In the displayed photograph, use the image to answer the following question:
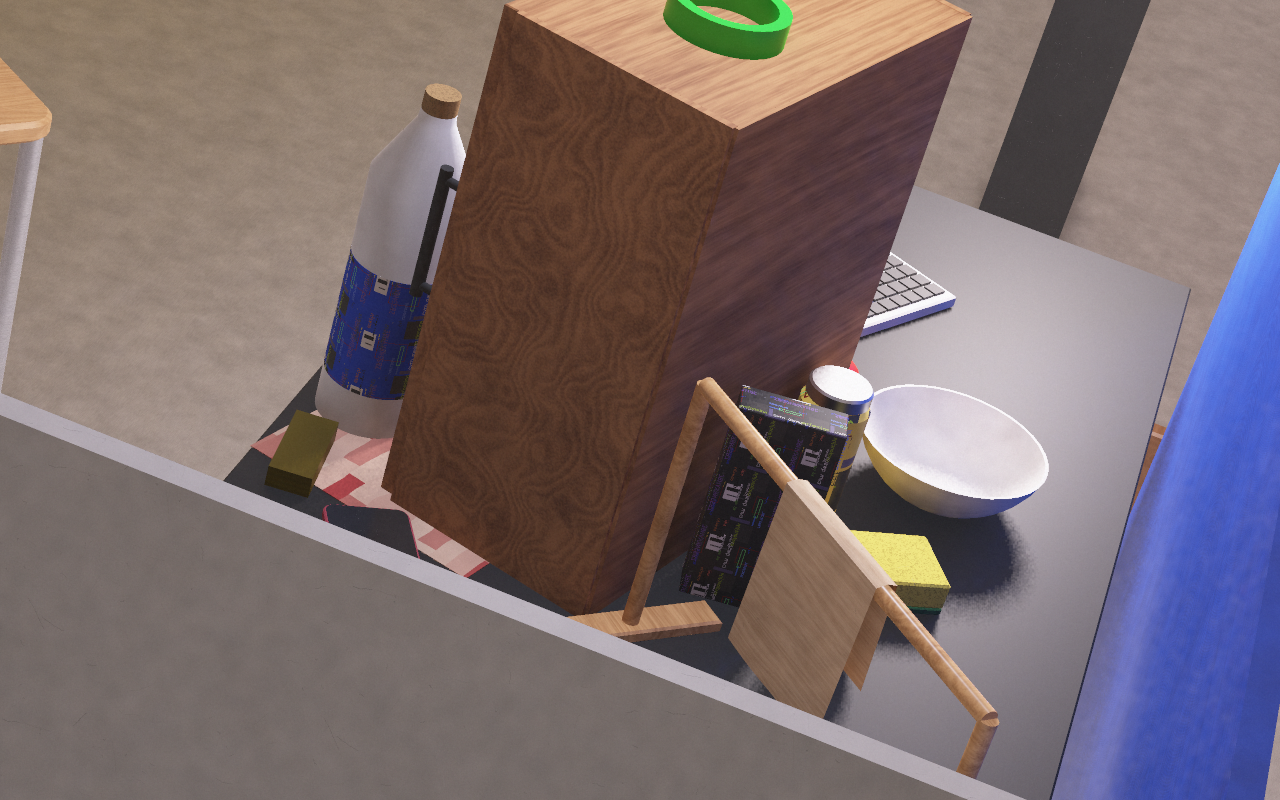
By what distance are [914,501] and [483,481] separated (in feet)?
1.436

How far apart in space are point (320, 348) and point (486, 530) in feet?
6.250

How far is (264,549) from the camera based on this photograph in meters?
1.602

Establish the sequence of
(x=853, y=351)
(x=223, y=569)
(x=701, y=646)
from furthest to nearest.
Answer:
(x=853, y=351), (x=701, y=646), (x=223, y=569)

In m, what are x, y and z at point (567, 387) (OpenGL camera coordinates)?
(-0.056, 0.010, -2.208)

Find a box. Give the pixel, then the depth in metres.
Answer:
(754, 492), 2.292 metres

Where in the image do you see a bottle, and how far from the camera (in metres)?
[387,272], 2.334 metres

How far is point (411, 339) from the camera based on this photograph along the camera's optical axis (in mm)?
2373

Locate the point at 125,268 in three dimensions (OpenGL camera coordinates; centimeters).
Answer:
(-76.1, 19.4, -421.3)

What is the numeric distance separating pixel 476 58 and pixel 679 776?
11.912ft

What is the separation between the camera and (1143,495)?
3.119 metres

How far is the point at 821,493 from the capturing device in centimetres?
228.6

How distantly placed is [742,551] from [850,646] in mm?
330

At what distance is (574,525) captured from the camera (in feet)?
7.382

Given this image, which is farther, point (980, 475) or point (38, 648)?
point (980, 475)

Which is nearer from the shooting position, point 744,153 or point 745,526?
point 744,153

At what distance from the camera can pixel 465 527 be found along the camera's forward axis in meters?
2.314

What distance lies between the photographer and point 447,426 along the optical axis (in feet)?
7.509

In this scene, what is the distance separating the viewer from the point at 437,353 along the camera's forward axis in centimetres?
226.9
